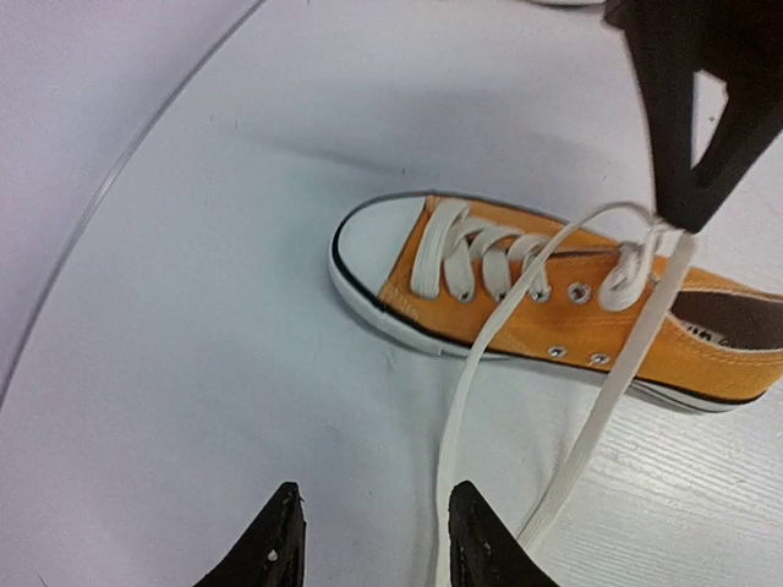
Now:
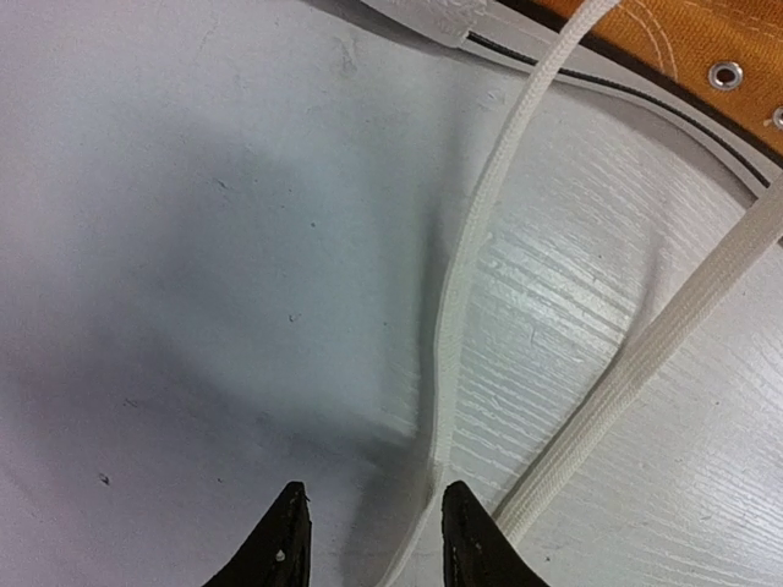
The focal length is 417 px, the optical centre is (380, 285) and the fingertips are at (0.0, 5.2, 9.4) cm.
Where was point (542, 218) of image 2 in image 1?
[489, 434]
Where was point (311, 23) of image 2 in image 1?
[370, 345]
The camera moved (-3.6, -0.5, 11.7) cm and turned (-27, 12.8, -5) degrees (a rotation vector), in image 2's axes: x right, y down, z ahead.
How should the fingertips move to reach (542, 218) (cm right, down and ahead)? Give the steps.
Match in image 1: (489, 434)
Lens distortion: small
Corrected for the turn = (489, 434) rotated by (27, -12.8, 5) degrees = (385, 234)
Disparity in x = 385 - 542 = -157 px
Pixels from centre = 385 - 380 = 5 px
Depth = (focal length * move right - pixels from centre * move ahead) / disparity = (417 * (-3.6) - 5 * 11.7) / (-157) = (-1501.2 - 58.5) / (-157) = -1559.7 / (-157) = 9.9 cm
Right of the camera: about 4.1 cm
Down from the camera: about -1.7 cm
Offset = (right, down, depth) - fingertips = (4.1, -1.7, 9.9) - (0.0, 5.2, 9.4) = (4.1, -6.9, 0.5) cm
Is that point where the fingertips would close? no
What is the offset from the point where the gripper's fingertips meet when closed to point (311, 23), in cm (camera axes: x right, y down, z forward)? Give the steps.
Match in image 1: (370, 345)
Lens distortion: too large to triangulate
Estimated depth: about 10.1 cm
Right of the camera: about -2.0 cm
Down from the camera: about -7.4 cm
Offset = (right, down, depth) - fingertips = (-2.0, -7.4, 10.1) - (0.0, 5.2, 9.4) = (-2.0, -12.6, 0.7) cm
Is that point where the fingertips would close? no
